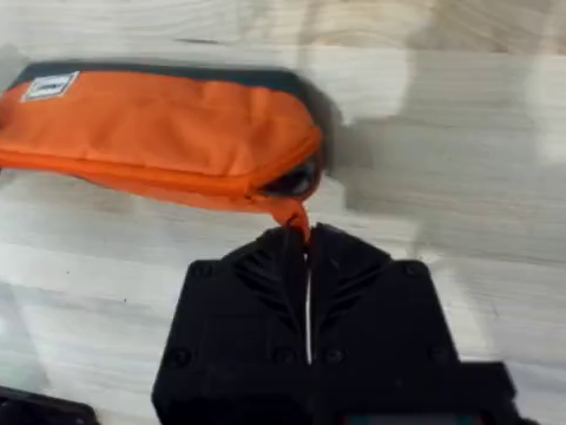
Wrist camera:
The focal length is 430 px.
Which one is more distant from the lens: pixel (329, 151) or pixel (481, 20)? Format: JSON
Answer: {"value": "pixel (329, 151)"}
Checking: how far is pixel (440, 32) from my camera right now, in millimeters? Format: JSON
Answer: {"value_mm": 247}
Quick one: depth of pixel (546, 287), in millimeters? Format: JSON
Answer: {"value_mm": 295}
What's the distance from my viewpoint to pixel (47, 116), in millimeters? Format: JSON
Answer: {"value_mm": 262}
